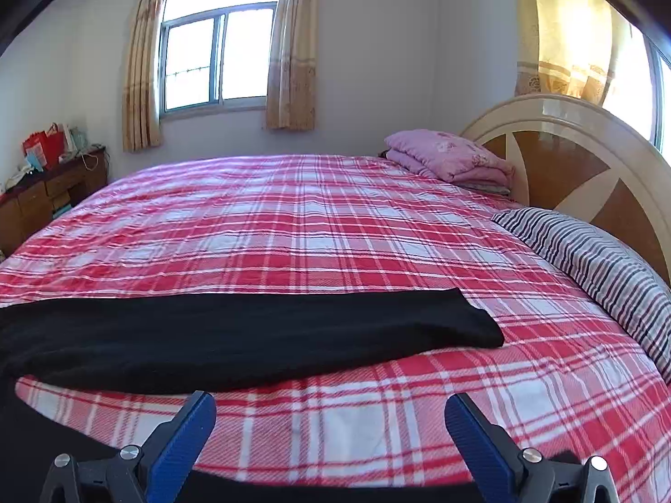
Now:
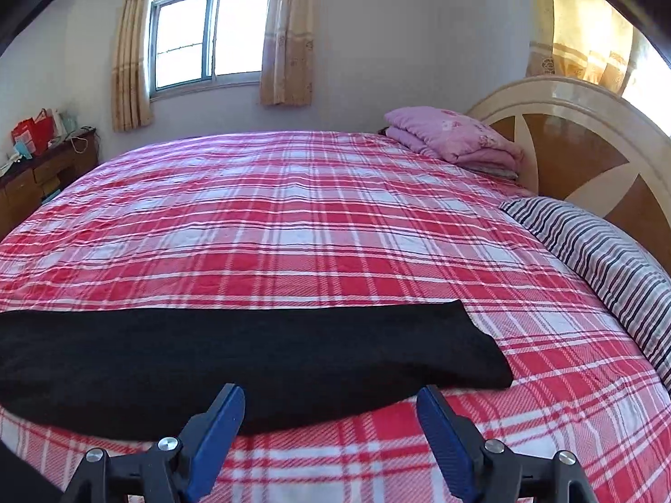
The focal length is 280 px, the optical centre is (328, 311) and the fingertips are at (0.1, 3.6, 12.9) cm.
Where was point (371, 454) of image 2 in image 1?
[401, 385]
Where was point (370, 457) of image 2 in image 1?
[400, 387]
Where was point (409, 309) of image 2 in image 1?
[417, 294]
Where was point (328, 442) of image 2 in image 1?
[367, 378]
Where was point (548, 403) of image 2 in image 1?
[535, 357]
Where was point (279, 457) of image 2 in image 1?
[329, 391]
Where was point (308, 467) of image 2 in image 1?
[354, 395]
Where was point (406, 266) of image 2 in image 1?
[413, 265]
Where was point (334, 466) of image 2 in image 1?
[374, 393]
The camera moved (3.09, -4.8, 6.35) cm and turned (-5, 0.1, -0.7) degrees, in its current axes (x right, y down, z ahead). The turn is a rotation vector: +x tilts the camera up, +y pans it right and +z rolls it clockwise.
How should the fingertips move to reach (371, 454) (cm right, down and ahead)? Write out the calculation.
Match in image 1: (401, 385)
Lens distortion: too large to triangulate
Estimated depth: about 15.8 cm
Right of the camera: about 2.7 cm
Down from the camera: about 8.9 cm
From the fingertips = (right, down, depth) - fingertips = (2.7, 8.9, 15.8) - (0.1, 3.6, 12.9) = (2.6, 5.3, 2.9) cm
Between the fingers? no
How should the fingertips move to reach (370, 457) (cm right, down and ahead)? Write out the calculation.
Match in image 1: (400, 387)
Lens distortion: too large to triangulate
Estimated depth: about 15.6 cm
Right of the camera: about 2.6 cm
Down from the camera: about 9.0 cm
From the fingertips = (right, down, depth) - fingertips = (2.6, 9.0, 15.6) - (0.1, 3.6, 12.9) = (2.5, 5.4, 2.7) cm
Between the fingers? no
